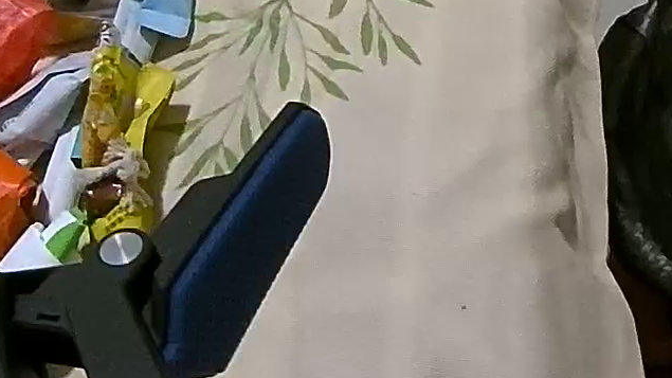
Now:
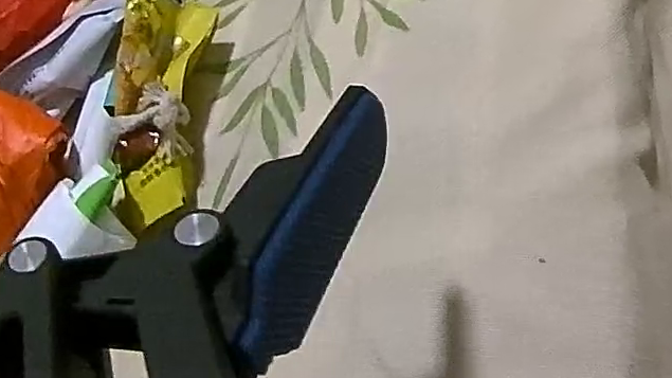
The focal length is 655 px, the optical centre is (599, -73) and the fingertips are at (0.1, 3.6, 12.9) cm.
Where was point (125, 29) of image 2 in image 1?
[91, 88]
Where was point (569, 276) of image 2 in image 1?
[490, 323]
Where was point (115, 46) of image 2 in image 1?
[82, 103]
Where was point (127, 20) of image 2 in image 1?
[93, 80]
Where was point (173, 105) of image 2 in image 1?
[135, 160]
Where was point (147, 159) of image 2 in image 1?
[111, 208]
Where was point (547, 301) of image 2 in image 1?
[471, 345]
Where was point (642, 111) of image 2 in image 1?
[561, 176]
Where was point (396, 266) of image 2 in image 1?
[336, 312]
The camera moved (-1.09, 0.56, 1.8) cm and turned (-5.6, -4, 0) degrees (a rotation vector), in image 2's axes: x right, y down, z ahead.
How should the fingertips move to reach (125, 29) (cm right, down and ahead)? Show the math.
Same point in image 1: (91, 88)
Lens distortion: too large to triangulate
Estimated depth ≈ 15.5 cm
Right of the camera ≈ -14.1 cm
Down from the camera ≈ 3.0 cm
From the fingertips = (right, down, depth) − fingertips = (-14.1, 3.0, 15.5) − (0.1, 3.6, 12.9) = (-14.2, -0.6, 2.6) cm
Would the fingertips close on that exact spot? no
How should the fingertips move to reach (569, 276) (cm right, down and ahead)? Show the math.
Same point in image 1: (490, 323)
Lens distortion: too large to triangulate
Estimated depth ≈ 14.0 cm
Right of the camera ≈ -0.7 cm
Down from the camera ≈ 8.3 cm
From the fingertips = (right, down, depth) − fingertips = (-0.7, 8.3, 14.0) − (0.1, 3.6, 12.9) = (-0.8, 4.7, 1.1) cm
Would the fingertips close on that exact spot? no
